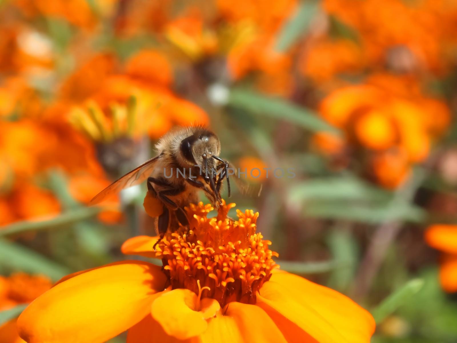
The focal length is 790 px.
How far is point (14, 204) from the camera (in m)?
0.10
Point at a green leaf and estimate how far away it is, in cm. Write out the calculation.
Location: (365, 212)
Opposite edges: (304, 209), (425, 215)
Span in the image = sqrt((425 - 304)^2 + (215 - 209)^2) = 121 px
Physical span: about 1.7 cm
Distance from the camera = focal length * physical span / span in the image = 790 * 1.7 / 121 = 11.1 cm
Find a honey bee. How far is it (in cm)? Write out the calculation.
Location: (179, 175)
Opposite edges: (90, 203), (220, 148)
Span in the image = sqrt((220 - 90)^2 + (203 - 148)^2) = 141 px
Physical span: about 1.2 cm
Distance from the camera = focal length * physical span / span in the image = 790 * 1.2 / 141 = 6.7 cm
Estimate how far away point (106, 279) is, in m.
0.06
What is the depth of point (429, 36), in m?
0.14
